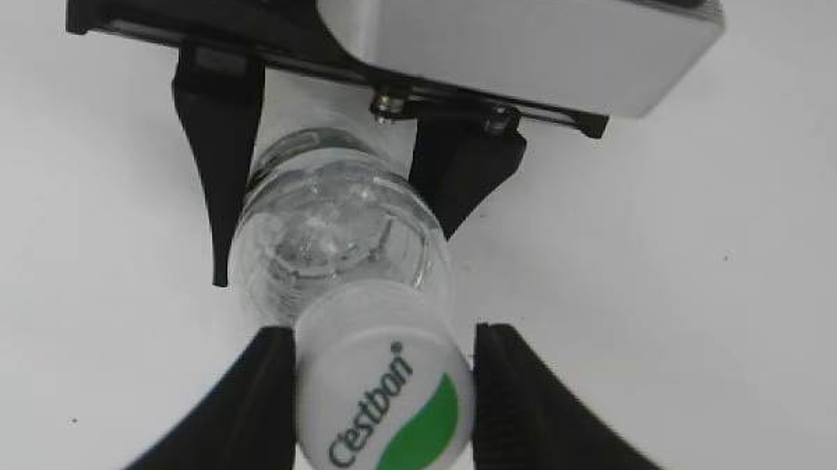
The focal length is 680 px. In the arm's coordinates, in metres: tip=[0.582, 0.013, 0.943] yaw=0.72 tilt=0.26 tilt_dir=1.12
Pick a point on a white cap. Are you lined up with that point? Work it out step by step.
White cap: pixel (384, 400)
Going straight down, the gripper lands at: (387, 379)
Error right in the image ≈ -0.004 m
Error up in the image ≈ 0.002 m
Image right, in the arm's axes = (cos(yaw), sin(yaw)) = (cos(0.72), sin(0.72)) = (0.752, 0.659)
Image up, in the arm's axes = (-sin(yaw), cos(yaw)) = (-0.659, 0.752)
Move = error right * image right + error up * image up = -0.004 * (0.752, 0.659) + 0.002 * (-0.659, 0.752) = (-0.004, -0.001) m
Goal = tip + move = (0.582, 0.013) + (-0.004, -0.001) = (0.578, 0.012) m
Length of the move = sqrt((-0.004)^2 + (-0.001)^2) = 0.004 m
Lined up (within 0.02 m)? 0.004 < 0.02, so yes
